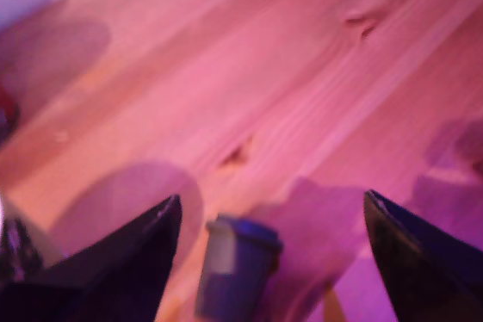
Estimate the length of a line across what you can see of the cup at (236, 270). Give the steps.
Real span ≈ 2.8 cm
Opposite edges: (203, 265), (270, 275)
Span in the image = √((270 − 203)² + (275 − 265)²) = 68 px
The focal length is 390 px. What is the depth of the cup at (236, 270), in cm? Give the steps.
Depth = focal length × real span / span in the image = 390 × 2.8 / 68 = 16.1 cm
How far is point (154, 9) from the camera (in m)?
0.370
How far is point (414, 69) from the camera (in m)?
0.249
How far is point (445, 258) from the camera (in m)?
0.082
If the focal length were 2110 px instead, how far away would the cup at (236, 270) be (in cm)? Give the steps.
Depth = focal length × real span / span in the image = 2110 × 2.8 / 68 = 86.9 cm
